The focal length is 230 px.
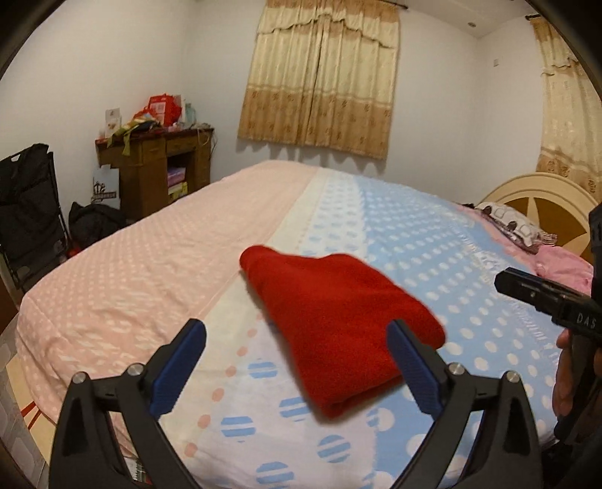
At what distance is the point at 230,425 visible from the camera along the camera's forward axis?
160 millimetres

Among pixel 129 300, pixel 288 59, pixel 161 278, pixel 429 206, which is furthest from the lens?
pixel 288 59

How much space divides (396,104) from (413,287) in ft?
7.144

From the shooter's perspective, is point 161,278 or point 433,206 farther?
point 433,206

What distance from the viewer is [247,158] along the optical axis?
89.84 inches

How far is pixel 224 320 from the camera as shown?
28.0cm

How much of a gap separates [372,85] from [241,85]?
4.376 feet

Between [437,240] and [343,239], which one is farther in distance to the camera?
[437,240]

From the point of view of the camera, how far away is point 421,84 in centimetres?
153.6

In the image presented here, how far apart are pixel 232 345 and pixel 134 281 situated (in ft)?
0.660

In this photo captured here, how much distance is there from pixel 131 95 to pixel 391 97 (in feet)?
8.050

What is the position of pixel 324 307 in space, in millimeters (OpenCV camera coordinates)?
(29, 47, 211)

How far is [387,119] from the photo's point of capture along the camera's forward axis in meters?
1.784

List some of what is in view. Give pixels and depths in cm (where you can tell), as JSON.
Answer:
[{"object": "cluttered wooden desk", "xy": [158, 165], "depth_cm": 146.6}, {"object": "black folding chair", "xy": [26, 210]}, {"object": "red garment", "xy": [338, 319], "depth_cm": 20.0}, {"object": "headboard", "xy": [541, 192]}, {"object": "pillow", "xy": [511, 222]}]

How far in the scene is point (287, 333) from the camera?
0.220 meters

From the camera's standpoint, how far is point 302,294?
0.229 meters

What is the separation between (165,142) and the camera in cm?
146.5

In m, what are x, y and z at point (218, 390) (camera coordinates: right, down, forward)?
(-0.075, 0.131, 0.191)
